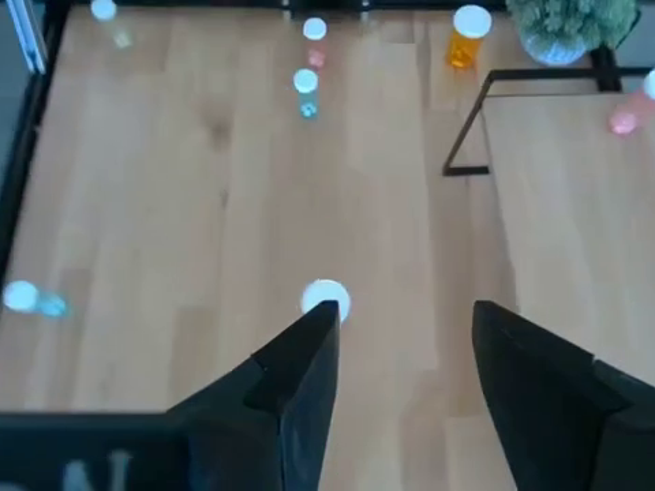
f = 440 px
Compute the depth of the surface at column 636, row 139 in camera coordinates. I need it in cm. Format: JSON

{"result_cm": 37.2}

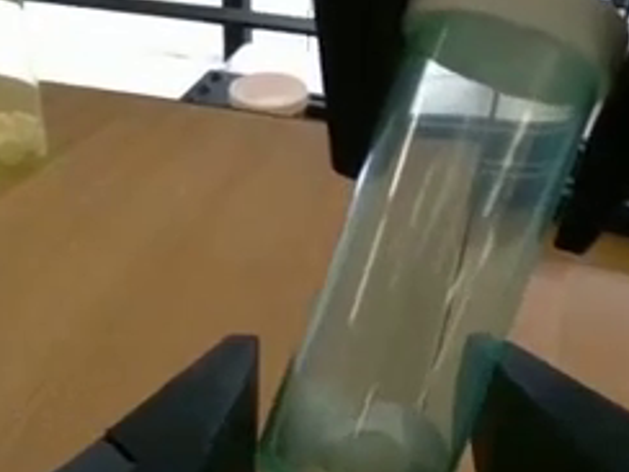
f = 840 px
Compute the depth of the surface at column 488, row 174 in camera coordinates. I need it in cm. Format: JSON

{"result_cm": 9.7}

